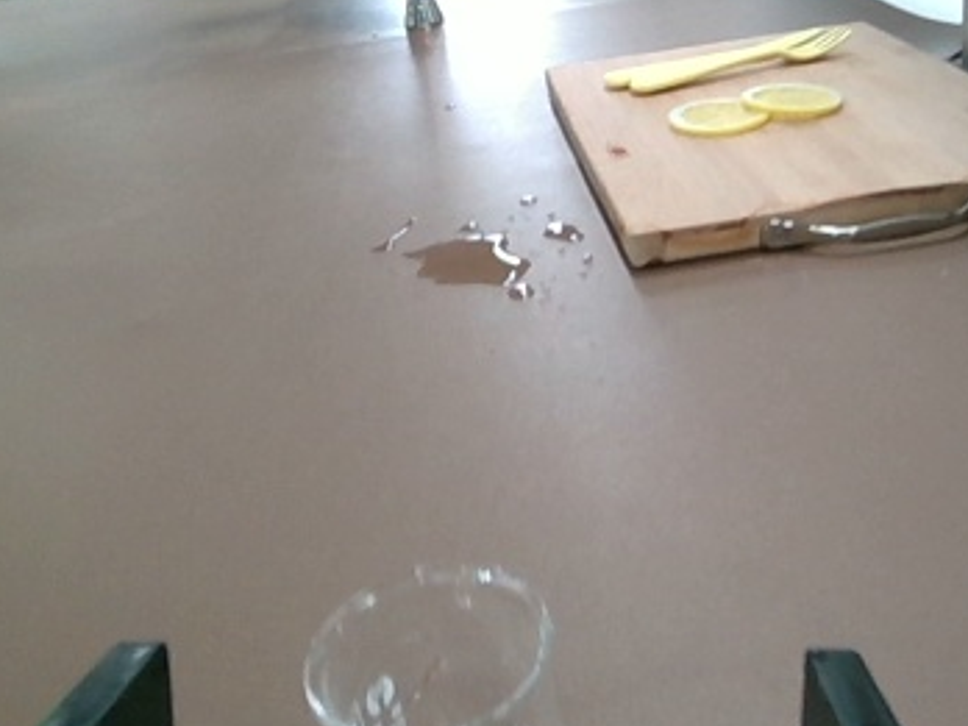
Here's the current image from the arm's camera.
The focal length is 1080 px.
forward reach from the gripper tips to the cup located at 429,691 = 3.9 in
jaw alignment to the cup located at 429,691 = 0.9 in left, then 2.2 in down
